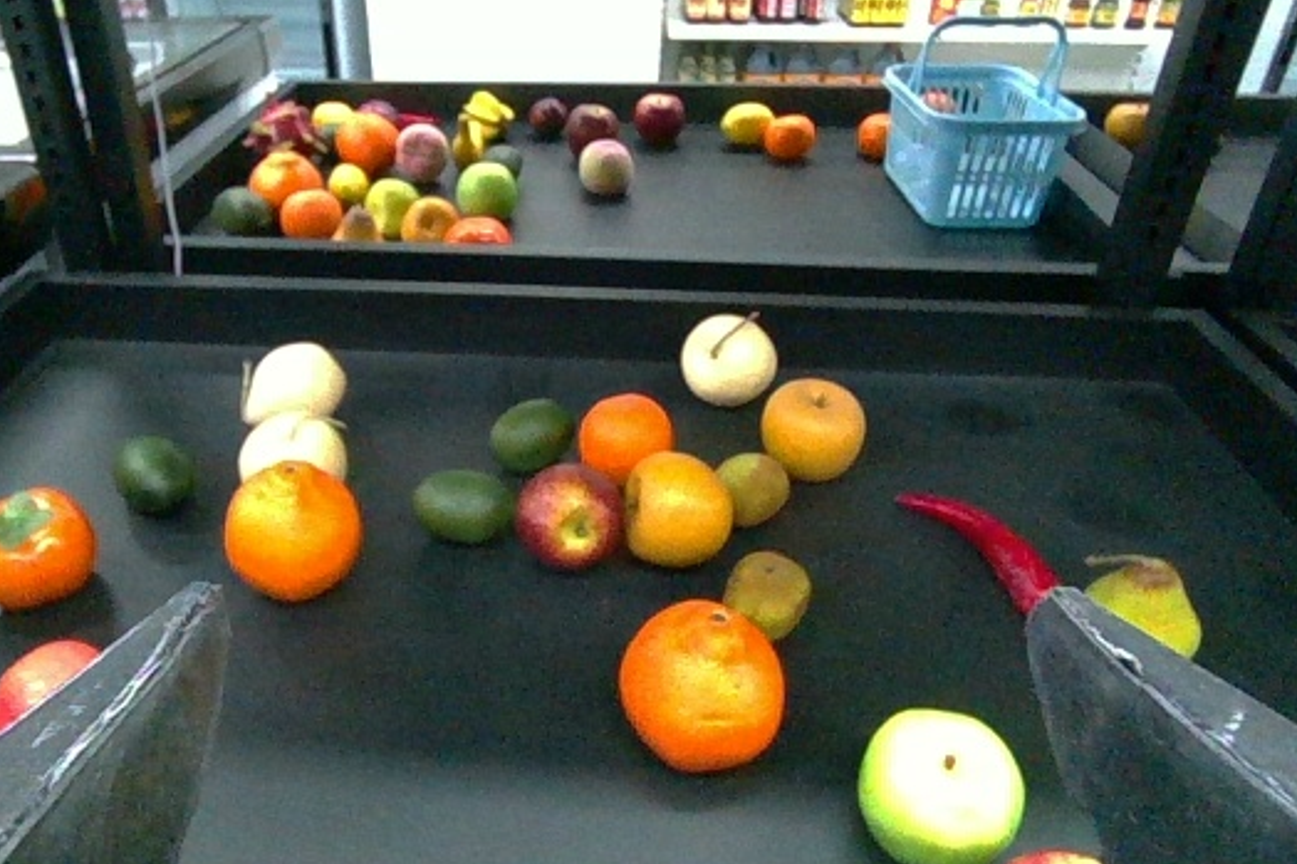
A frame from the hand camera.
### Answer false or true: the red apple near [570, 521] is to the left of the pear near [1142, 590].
true

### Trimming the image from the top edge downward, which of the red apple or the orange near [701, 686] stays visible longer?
the orange

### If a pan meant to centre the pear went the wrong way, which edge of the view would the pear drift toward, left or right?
right

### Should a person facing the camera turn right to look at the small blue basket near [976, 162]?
no

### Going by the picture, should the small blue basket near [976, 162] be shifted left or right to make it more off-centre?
right

